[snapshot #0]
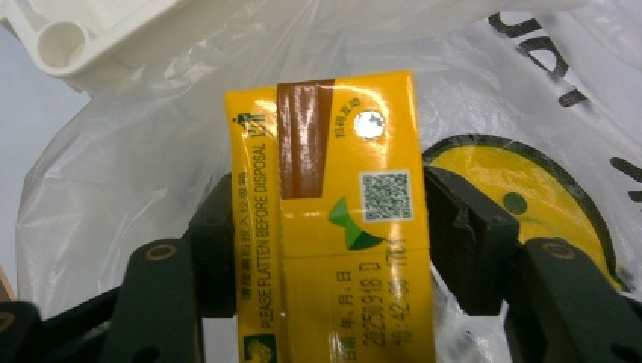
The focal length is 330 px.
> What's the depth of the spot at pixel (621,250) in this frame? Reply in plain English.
15.4 cm or so.
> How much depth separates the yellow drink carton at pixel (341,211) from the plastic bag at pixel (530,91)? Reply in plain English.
The plastic bag at pixel (530,91) sits 9.9 cm further back.
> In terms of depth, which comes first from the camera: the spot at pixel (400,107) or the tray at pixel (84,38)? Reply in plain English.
the spot at pixel (400,107)
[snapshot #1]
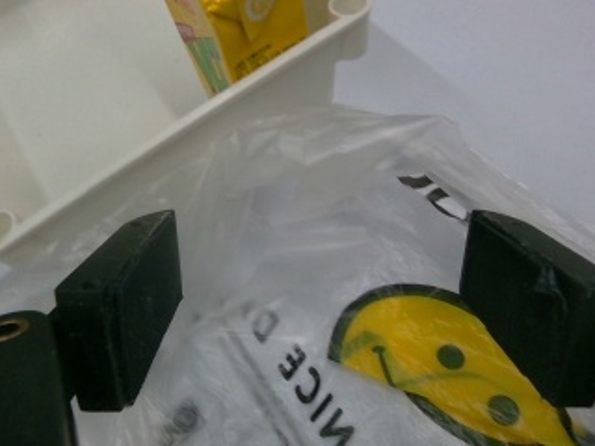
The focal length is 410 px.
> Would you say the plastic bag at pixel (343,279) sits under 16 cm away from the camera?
no
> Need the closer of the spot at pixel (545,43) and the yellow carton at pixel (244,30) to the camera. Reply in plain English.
Closer: the yellow carton at pixel (244,30)
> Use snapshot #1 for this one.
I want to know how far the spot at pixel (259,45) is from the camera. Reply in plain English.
About 17.6 cm.
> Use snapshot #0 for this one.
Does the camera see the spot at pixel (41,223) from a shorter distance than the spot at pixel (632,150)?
yes
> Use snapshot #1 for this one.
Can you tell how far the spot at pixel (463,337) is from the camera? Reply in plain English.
Estimated at 18.4 cm.
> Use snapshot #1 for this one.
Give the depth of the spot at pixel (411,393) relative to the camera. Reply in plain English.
Roughly 17.9 cm from the viewpoint.
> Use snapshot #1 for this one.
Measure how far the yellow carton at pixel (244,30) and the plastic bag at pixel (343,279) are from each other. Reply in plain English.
Roughly 12.4 cm in a straight line.
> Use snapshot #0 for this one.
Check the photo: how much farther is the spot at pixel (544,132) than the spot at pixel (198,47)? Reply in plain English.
It's 5.0 cm farther away.
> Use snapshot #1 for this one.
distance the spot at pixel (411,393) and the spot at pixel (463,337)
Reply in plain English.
The distance is about 3.5 cm.
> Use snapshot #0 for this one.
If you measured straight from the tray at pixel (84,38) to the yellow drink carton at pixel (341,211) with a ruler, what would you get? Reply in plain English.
I get 10.4 cm.
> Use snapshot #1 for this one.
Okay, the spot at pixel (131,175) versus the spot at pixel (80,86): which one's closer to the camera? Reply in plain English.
Pretty sure it's the spot at pixel (131,175).
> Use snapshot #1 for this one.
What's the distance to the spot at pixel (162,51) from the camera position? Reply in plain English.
About 29.6 cm.
